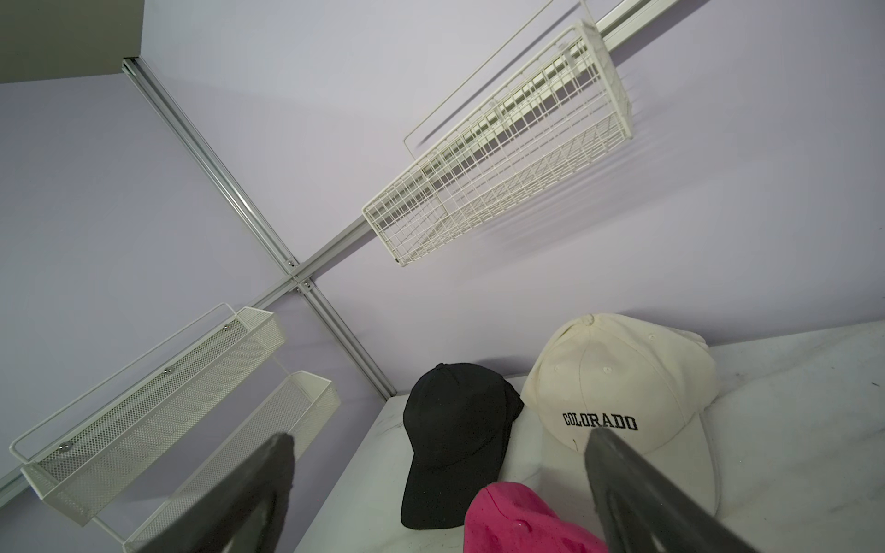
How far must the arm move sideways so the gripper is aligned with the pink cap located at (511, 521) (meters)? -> 0.068 m to the right.
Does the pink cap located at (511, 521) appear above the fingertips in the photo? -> No.
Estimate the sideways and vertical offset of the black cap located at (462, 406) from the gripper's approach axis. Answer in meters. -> 0.035 m to the right, then 0.288 m down.
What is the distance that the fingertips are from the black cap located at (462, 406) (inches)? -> ~15.5 in.
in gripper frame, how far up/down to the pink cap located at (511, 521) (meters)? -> 0.236 m down.
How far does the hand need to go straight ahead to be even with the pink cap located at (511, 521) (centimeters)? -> ~9.9 cm.
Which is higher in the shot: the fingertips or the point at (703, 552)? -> The fingertips.
